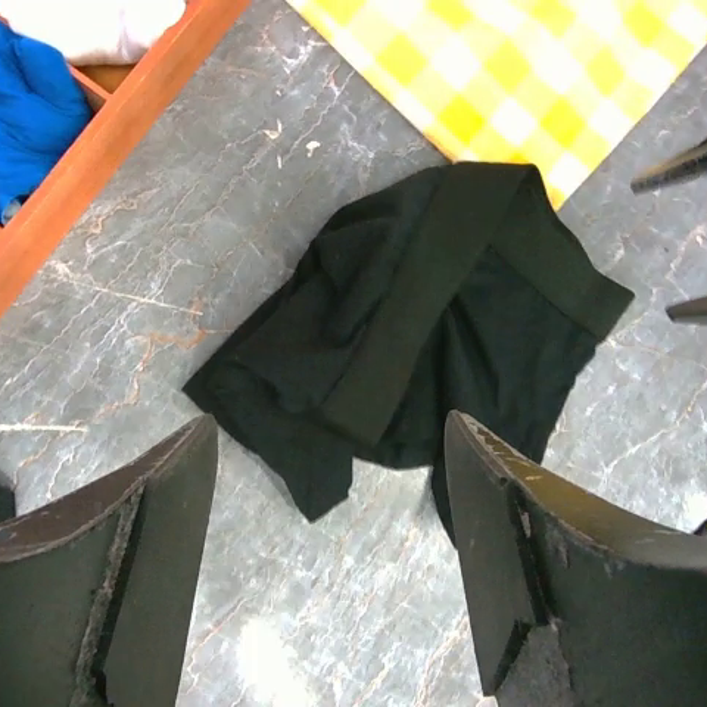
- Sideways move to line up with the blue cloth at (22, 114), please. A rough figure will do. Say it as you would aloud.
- One hundred forty-six millimetres to the left
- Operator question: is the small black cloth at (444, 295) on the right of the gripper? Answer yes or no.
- Yes
